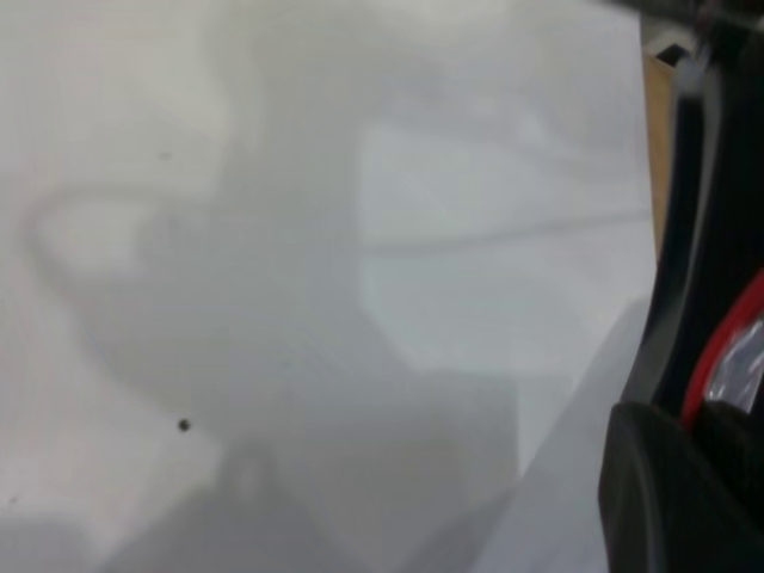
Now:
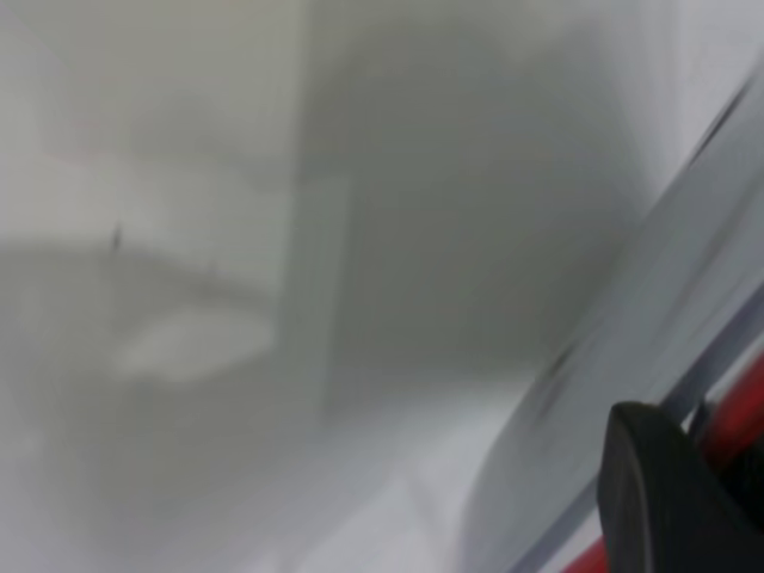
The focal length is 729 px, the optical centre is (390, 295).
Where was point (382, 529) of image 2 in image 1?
out of view
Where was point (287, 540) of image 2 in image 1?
out of view
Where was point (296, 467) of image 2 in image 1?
out of view
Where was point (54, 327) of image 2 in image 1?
out of view
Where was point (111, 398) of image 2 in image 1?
out of view
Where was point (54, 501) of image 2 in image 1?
out of view
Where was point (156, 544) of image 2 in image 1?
out of view
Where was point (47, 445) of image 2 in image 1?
out of view
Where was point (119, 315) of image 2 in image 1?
out of view
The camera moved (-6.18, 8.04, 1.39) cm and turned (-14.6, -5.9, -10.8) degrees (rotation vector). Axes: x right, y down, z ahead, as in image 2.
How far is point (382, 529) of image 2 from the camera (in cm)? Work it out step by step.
Match in image 1: out of view, so can't triangulate
Estimated depth ≈ 25.9 cm
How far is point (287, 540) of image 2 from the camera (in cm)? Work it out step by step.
Match in image 1: out of view, so can't triangulate
Estimated depth ≈ 24.3 cm
